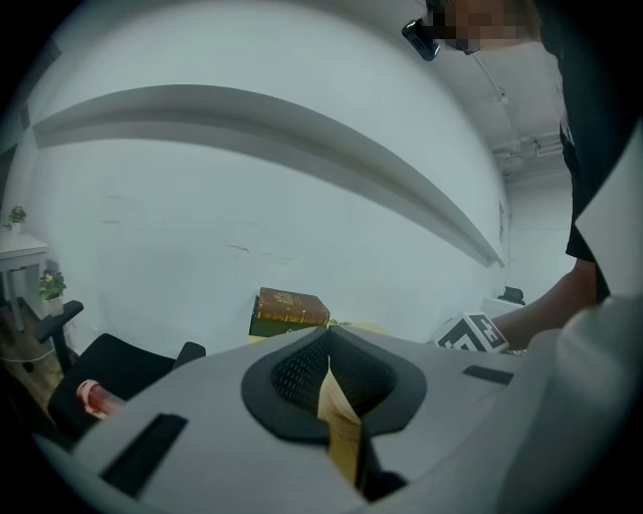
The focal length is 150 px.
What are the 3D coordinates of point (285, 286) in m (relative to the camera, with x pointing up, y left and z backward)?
(-0.124, 0.148, -0.568)

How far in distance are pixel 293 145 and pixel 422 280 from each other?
1.032 m

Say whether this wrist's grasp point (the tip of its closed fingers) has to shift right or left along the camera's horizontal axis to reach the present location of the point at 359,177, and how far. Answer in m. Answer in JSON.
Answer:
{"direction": "right", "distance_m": 0.151}

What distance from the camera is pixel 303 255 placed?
1.911 feet

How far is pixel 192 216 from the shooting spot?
417 millimetres

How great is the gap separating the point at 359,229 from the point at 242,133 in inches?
24.34

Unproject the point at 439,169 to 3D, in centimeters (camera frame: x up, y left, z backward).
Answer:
(46.4, -62.4, -63.9)

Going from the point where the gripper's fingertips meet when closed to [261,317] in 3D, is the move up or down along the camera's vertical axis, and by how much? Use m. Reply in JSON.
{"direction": "down", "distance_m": 0.126}

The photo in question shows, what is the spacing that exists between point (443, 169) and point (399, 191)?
313 mm

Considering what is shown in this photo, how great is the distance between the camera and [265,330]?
40.8 centimetres

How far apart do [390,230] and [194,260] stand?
2.804ft

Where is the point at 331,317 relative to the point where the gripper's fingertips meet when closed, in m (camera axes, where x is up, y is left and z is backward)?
(-0.233, -0.023, -0.545)

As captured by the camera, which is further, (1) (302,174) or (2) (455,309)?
(2) (455,309)

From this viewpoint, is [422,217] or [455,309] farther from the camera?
[455,309]

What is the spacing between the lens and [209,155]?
40.8cm

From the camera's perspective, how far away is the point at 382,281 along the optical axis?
74.2cm

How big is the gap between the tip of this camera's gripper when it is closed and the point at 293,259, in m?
0.477

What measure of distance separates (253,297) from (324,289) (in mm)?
282

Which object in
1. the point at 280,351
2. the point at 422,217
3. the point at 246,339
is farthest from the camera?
the point at 422,217

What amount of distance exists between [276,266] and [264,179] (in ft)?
1.068

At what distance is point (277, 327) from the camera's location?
1.365ft

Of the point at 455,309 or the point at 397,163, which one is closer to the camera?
the point at 397,163

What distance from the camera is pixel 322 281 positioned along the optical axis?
0.621 meters

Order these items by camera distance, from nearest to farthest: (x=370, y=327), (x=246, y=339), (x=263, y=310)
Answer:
(x=263, y=310) < (x=246, y=339) < (x=370, y=327)

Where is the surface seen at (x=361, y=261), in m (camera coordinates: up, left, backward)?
(-0.032, -0.169, -0.681)

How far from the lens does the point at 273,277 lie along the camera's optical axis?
548 millimetres

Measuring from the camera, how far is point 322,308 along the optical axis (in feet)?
1.592
